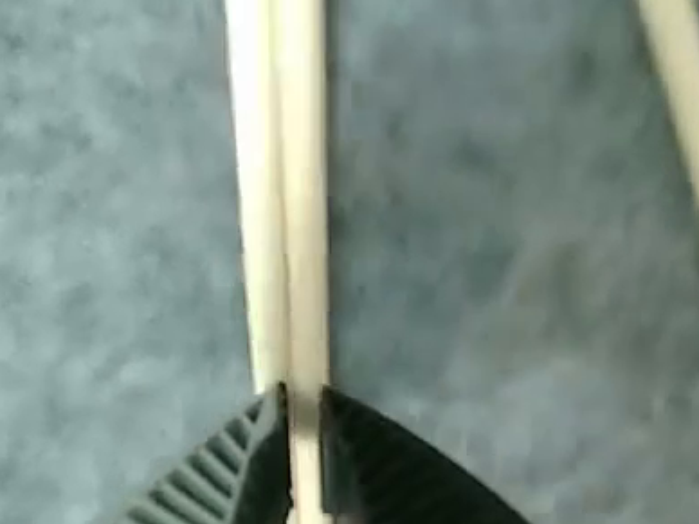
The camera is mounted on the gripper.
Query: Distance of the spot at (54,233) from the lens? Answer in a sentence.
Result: Its depth is about 4.5 inches.
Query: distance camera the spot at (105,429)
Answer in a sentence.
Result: I'd estimate 5.1 inches.
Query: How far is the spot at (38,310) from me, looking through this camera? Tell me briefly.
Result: Maybe 4.7 inches.
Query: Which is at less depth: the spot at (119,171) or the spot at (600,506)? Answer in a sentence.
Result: The spot at (119,171) sits closer.
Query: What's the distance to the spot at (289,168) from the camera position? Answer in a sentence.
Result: The camera is 4.3 inches from the spot at (289,168).
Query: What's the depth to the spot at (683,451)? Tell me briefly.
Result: Around 5.1 inches.
